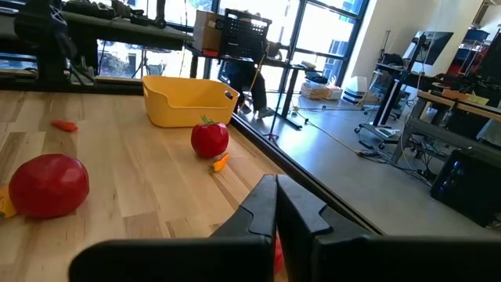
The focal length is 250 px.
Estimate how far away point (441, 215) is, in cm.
217.2
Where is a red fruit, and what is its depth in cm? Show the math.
Pixel: (49, 181)
Opposite edges: (48, 154), (48, 217)
Size in the image = 217 − 154 = 63 px
Physical size ≈ 6.5 cm
Depth = focal length × physical size / size in the image = 250 × 6.5 / 63 = 25.8 cm
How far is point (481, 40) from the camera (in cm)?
382.0
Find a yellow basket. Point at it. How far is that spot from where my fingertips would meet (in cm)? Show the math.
Where the fingertips would meet: at (280, 185), depth ≈ 10.9 cm
Yellow basket: at (182, 99), depth ≈ 64.7 cm
Forward = object depth − fingertip depth = 64.7 − 10.9 = 53.8 cm
Right of the fingertips ≈ -19.8 cm
Down from the fingertips ≈ -12.8 cm
Distance = √(forward² + right² + down²) = √(53.8² + (-19.8)² + (-12.8)²) = 58.7 cm
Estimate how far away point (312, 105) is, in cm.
474.7
